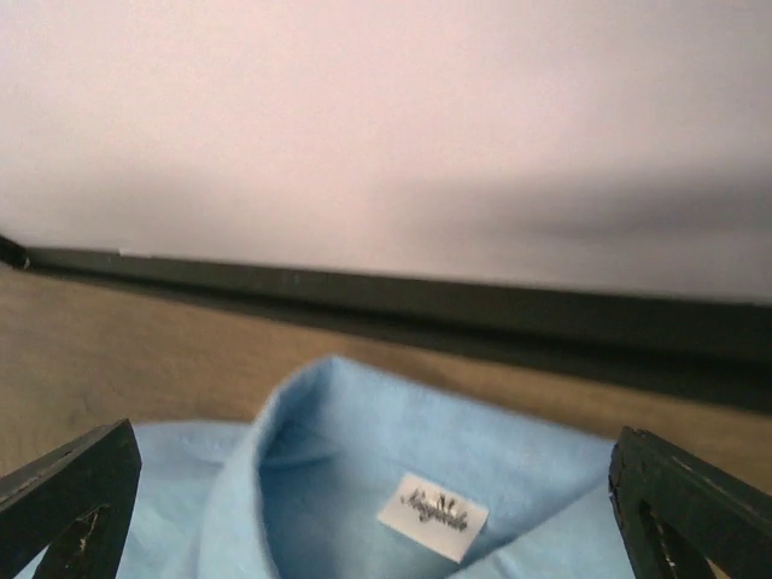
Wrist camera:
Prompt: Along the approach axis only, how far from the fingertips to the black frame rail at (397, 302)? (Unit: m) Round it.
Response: 0.14 m

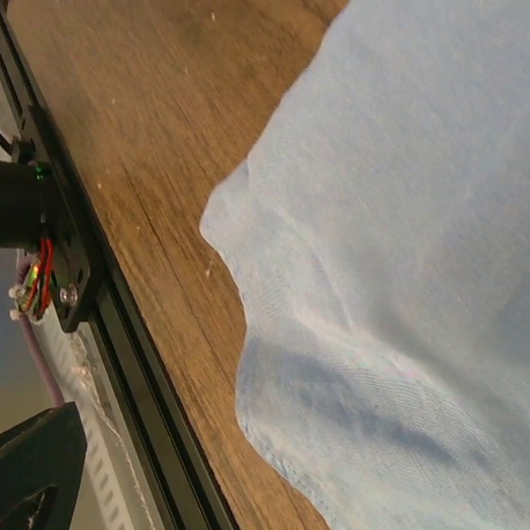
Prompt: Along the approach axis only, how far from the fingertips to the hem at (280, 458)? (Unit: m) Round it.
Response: 0.06 m

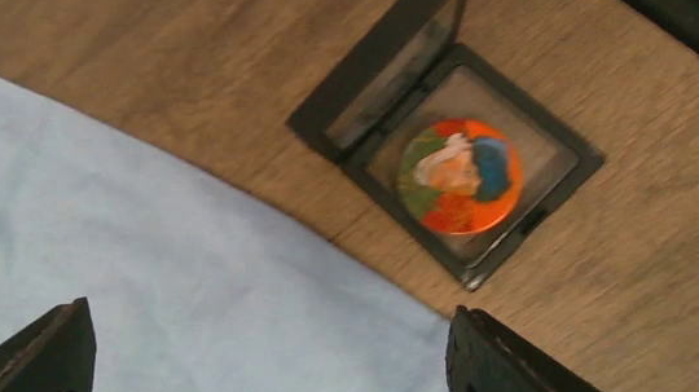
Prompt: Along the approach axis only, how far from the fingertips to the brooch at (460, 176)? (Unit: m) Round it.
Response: 0.10 m

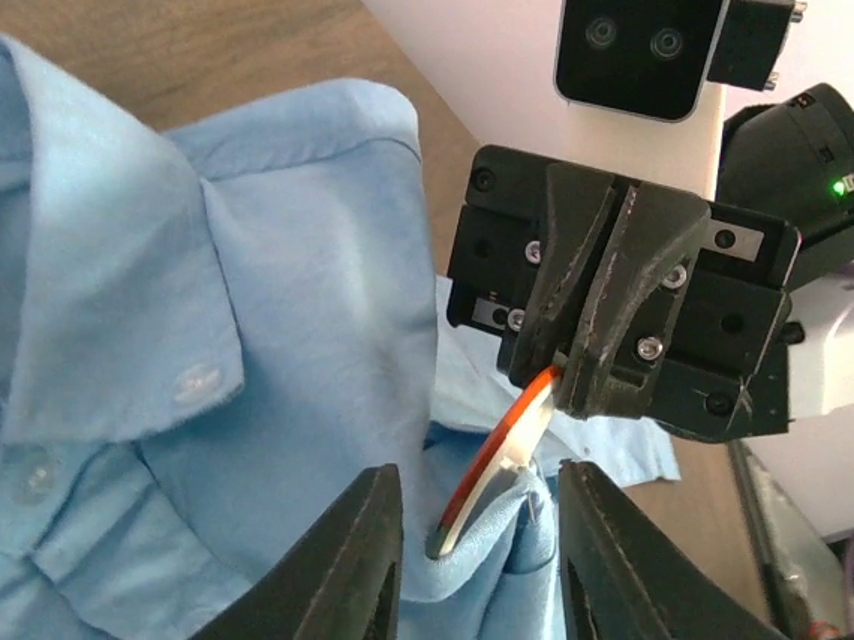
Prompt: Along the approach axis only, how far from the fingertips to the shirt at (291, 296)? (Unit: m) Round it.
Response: 0.08 m

